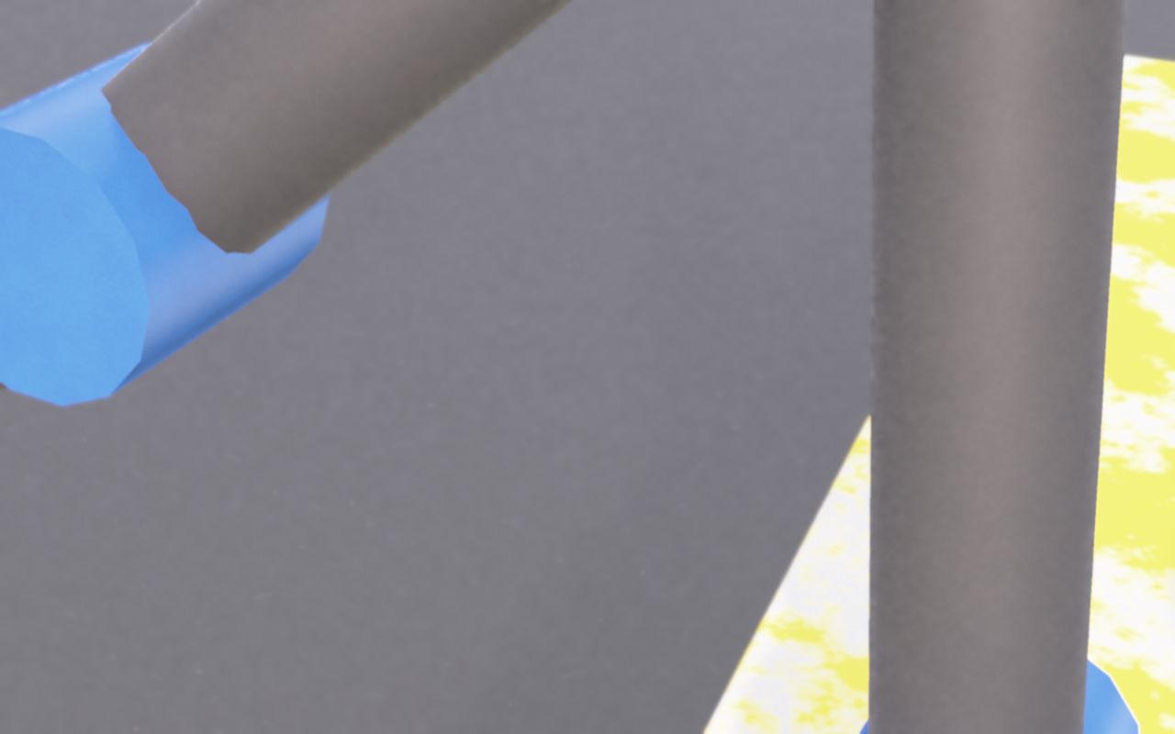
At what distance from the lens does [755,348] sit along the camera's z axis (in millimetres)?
2901

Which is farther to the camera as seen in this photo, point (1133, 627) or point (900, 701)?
point (1133, 627)

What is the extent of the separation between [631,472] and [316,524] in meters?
0.39

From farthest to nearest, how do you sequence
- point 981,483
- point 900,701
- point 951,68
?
point 900,701, point 981,483, point 951,68

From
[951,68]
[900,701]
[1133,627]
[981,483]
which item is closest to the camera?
[951,68]

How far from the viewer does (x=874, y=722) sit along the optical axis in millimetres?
553

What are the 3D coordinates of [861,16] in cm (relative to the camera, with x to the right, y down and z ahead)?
(53.7, -68.7, 416.9)

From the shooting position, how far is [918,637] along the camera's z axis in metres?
0.52

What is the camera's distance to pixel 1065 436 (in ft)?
1.63

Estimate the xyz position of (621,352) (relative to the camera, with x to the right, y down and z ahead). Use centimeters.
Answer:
(4.7, -1.9, 287.3)

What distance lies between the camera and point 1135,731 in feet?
1.91

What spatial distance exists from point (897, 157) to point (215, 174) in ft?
0.53

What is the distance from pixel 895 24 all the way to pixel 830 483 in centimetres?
215.1

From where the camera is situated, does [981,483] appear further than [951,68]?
Yes

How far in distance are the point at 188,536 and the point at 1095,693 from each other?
6.396 ft

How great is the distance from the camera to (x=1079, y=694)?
0.54 m

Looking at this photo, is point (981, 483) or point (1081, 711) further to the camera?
point (1081, 711)

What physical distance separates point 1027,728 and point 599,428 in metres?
2.16

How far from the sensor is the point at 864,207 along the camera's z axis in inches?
131.55

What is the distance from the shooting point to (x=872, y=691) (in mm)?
551

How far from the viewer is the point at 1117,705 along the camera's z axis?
579 mm

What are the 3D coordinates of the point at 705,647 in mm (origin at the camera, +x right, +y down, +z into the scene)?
(127, 301, 2280)

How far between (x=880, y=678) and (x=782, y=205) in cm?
282.4
